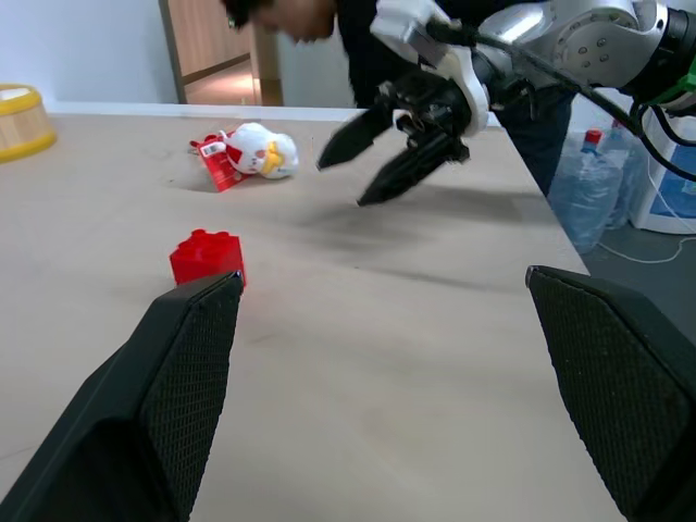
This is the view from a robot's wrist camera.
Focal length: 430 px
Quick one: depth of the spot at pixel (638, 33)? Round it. around 28 cm
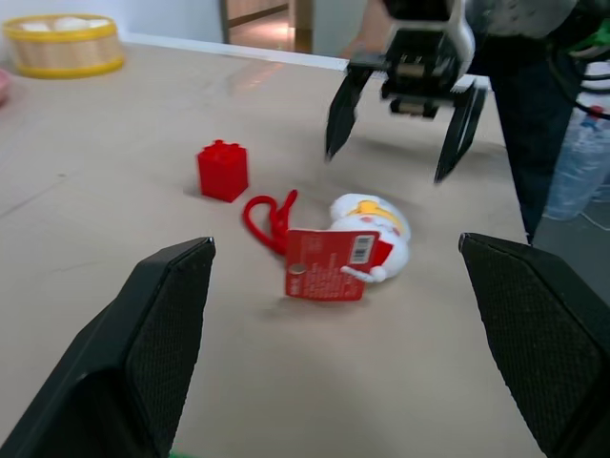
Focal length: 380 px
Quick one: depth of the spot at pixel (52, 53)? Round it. around 57 cm
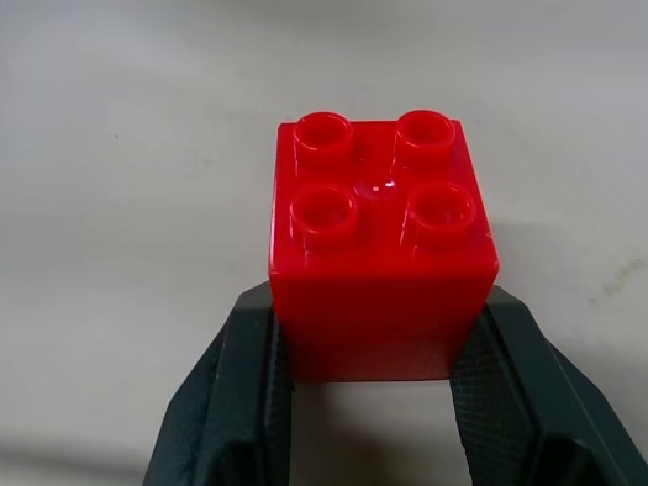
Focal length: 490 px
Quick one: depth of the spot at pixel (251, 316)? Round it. around 8 cm
